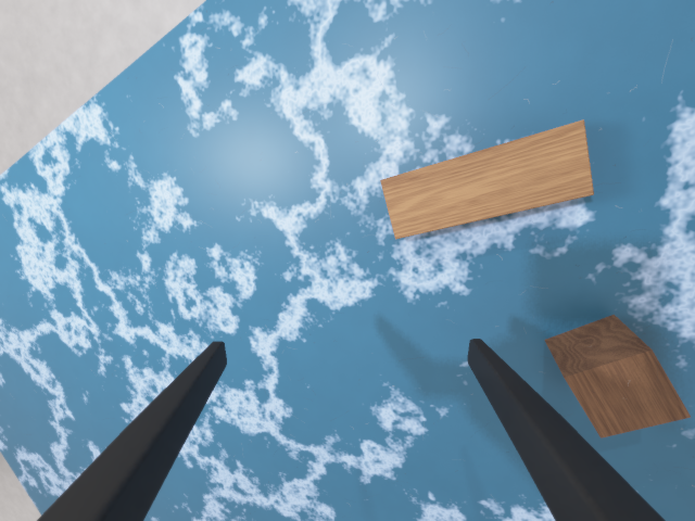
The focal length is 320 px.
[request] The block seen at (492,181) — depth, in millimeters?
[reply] 191 mm
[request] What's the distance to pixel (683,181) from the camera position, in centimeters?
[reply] 18.4 cm
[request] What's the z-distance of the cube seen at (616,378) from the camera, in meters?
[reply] 0.181 m
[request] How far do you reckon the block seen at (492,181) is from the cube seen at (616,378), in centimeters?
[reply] 13.0 cm
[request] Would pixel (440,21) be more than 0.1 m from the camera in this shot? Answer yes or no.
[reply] yes
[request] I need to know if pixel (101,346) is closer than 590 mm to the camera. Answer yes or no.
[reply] yes
